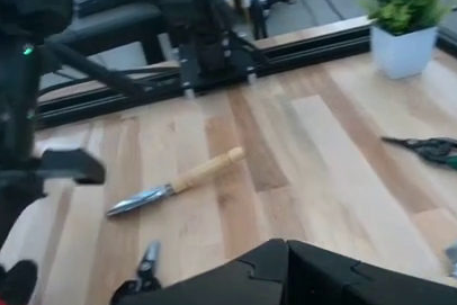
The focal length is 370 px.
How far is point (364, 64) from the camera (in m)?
0.60
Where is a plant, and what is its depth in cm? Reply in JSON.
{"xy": [406, 10], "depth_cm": 46.5}
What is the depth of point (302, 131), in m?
0.48
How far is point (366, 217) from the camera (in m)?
0.35
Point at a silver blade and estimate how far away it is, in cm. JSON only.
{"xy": [157, 193], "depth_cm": 41.6}
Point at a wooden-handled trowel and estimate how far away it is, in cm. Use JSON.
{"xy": [202, 172], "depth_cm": 42.6}
